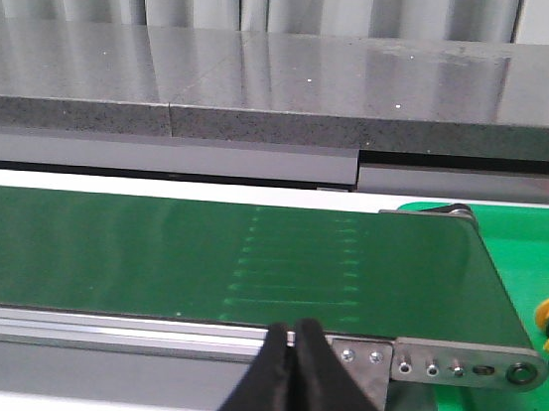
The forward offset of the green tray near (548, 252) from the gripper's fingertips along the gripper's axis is 33.9 cm.
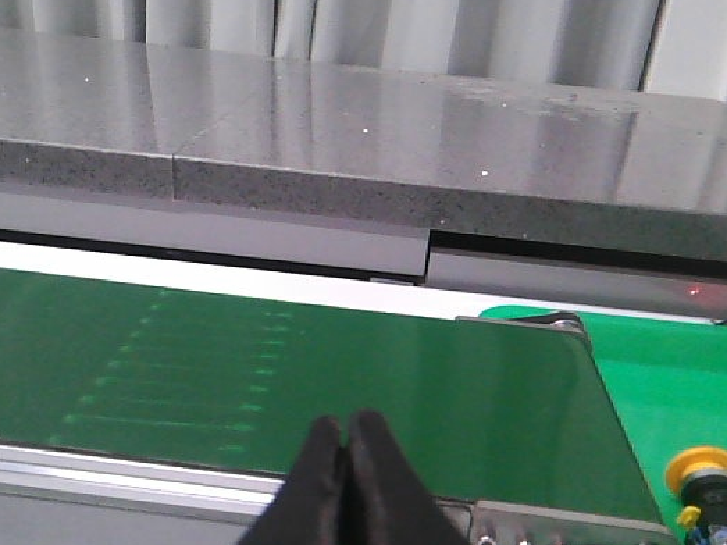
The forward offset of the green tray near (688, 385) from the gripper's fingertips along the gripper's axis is 33.0 cm.
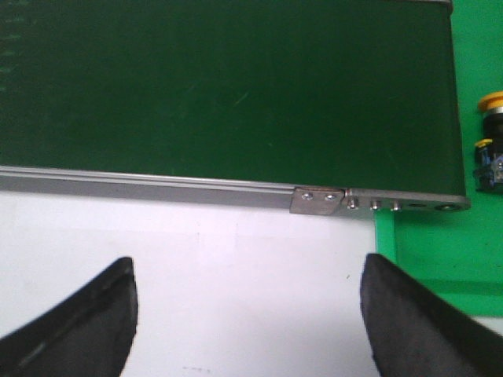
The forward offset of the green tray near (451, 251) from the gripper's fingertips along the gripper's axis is 16.9 cm.
